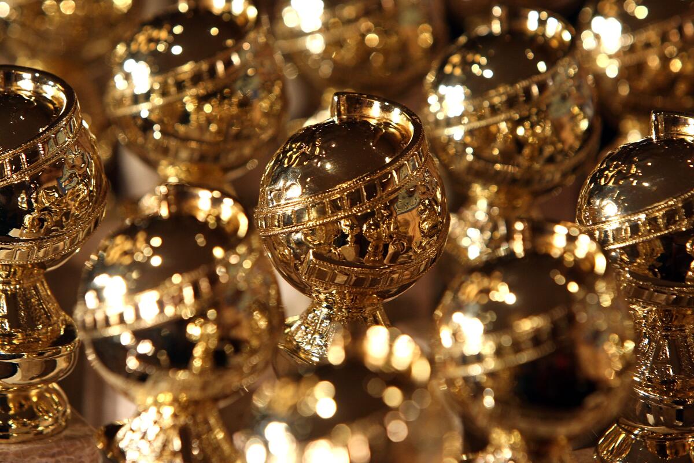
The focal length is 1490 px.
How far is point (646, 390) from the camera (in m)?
0.688
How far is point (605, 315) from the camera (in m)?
0.666
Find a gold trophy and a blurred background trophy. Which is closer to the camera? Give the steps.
Gold trophy: at (350, 216), depth ≈ 61.9 cm
Blurred background trophy: at (509, 122), depth ≈ 74.5 cm
Compare the depths: 61.9 < 74.5
Closer to the camera: gold trophy
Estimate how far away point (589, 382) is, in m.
0.645
